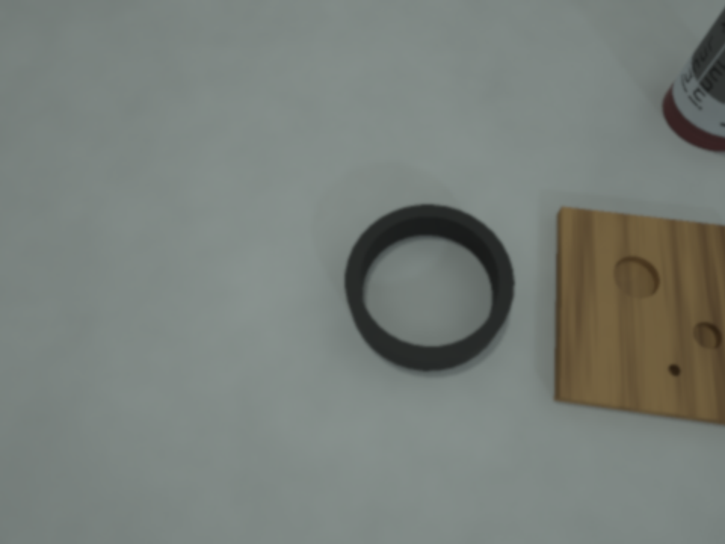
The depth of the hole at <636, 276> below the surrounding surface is 7 millimeters.
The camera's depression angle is 67 deg.
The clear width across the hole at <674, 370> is 7 millimeters.
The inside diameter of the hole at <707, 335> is 15 millimeters.
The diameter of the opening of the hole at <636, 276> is 26 millimeters.
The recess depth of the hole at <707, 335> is 6 millimeters.
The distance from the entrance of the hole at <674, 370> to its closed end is 9 millimeters.
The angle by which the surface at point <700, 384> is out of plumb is 90 deg.
